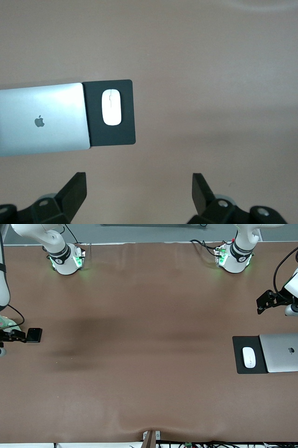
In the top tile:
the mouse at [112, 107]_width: 5.9 cm
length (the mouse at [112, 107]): 11.3 cm
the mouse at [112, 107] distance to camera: 56.9 cm
